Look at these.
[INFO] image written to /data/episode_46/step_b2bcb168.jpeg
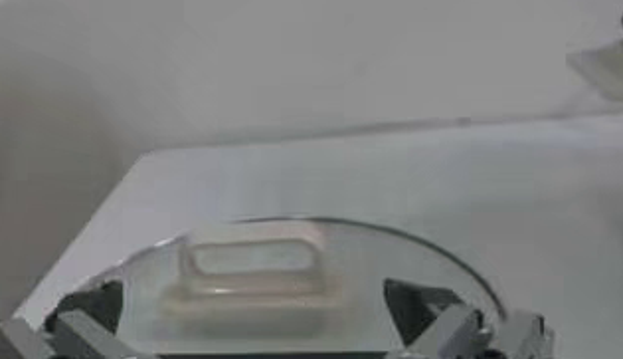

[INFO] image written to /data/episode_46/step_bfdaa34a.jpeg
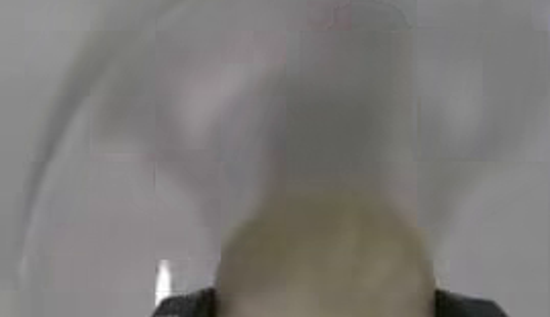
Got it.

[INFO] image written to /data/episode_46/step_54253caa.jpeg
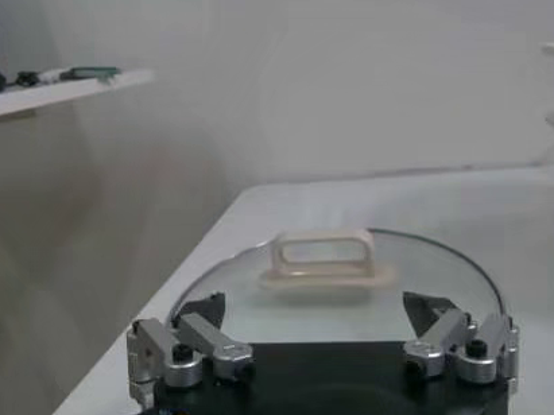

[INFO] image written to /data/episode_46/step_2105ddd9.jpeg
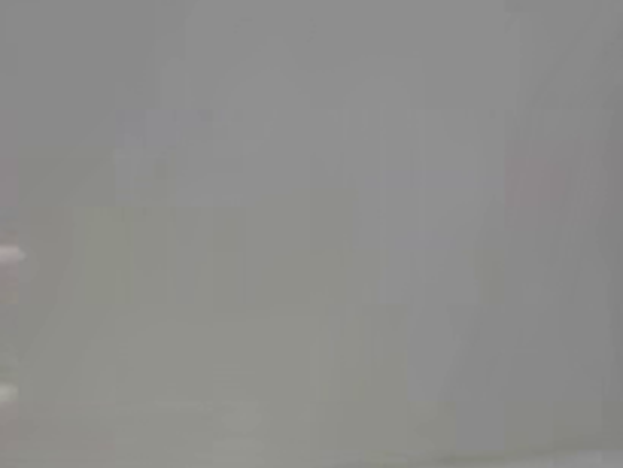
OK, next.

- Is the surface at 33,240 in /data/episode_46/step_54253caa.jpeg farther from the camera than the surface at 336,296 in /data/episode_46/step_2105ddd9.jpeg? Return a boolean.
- True
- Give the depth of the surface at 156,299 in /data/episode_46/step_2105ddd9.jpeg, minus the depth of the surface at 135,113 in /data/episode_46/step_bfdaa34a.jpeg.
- 46.3 centimeters.
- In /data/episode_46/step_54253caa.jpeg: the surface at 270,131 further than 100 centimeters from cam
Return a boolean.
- False
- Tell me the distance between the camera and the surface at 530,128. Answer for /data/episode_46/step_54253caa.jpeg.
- ~62.1 centimeters.
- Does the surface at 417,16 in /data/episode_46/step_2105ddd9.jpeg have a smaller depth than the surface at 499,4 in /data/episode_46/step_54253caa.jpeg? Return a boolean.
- False
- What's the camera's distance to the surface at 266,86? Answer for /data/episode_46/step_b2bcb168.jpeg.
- ~70.0 centimeters.
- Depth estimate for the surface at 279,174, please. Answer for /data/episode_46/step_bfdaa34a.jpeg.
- ~29.6 centimeters.
